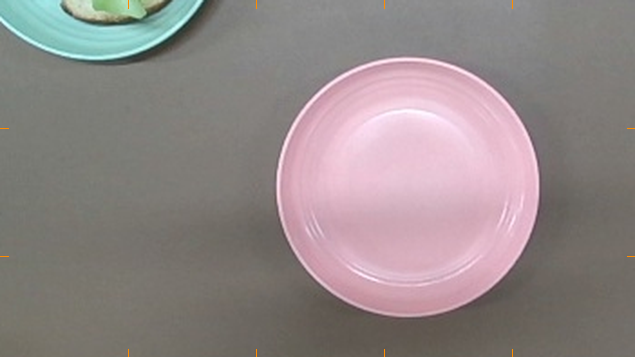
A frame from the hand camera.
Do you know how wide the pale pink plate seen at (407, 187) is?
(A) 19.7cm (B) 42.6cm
A
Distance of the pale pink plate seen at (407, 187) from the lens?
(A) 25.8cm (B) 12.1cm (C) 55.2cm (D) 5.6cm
C
